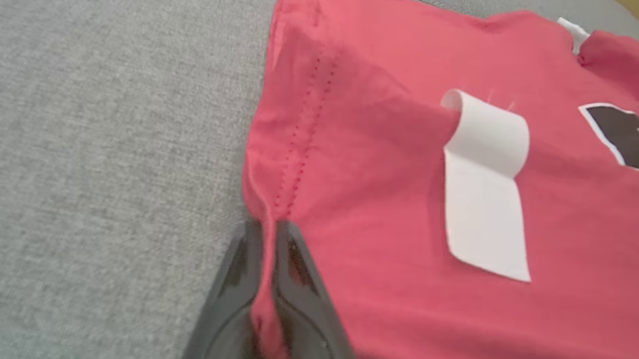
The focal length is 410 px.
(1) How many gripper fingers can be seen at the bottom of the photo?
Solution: There are two gripper fingers.
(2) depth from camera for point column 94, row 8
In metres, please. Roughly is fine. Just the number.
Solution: 0.15
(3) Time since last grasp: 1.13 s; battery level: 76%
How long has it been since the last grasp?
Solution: It has been 1.13 s since the last grasp.
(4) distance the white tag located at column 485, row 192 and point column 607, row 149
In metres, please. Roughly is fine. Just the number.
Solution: 0.09
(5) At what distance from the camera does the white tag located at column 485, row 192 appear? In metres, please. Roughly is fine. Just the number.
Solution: 0.14
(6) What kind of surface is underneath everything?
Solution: A plain grey surface
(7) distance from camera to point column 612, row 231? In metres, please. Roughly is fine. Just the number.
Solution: 0.15
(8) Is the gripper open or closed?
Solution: Closed, pinching the fabric
